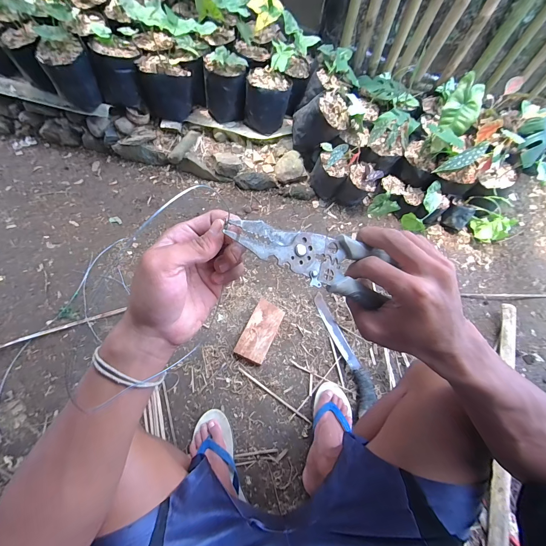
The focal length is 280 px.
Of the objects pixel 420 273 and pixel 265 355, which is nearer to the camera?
pixel 420 273

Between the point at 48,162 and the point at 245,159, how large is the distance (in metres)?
0.821

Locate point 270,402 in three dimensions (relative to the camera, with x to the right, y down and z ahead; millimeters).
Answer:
(-7, 349, 744)

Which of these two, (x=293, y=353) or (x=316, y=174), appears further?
(x=316, y=174)

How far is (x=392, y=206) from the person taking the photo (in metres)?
1.008

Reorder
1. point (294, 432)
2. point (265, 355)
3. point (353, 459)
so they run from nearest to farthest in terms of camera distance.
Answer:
1. point (353, 459)
2. point (294, 432)
3. point (265, 355)

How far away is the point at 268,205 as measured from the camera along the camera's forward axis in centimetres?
111.3

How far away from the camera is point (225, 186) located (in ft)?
3.727

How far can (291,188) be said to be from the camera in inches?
43.30

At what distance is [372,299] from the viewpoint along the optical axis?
0.267 m

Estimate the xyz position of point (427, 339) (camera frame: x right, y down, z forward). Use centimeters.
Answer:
(13.7, 5.9, 24.5)

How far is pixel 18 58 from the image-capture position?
926 mm

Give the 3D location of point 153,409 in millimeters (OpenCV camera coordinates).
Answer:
(-313, 356, 719)

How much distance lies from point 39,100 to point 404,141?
1380mm

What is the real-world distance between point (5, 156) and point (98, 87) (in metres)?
0.537

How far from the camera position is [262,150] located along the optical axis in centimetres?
112.2

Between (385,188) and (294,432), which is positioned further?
(385,188)

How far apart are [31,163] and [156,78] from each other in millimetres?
656

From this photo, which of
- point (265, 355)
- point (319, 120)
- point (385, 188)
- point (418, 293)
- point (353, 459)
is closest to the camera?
point (418, 293)

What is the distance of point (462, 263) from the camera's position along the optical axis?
1044 mm

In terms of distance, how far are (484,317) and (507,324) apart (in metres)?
0.068

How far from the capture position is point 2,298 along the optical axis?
842 millimetres

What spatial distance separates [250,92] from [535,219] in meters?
1.218
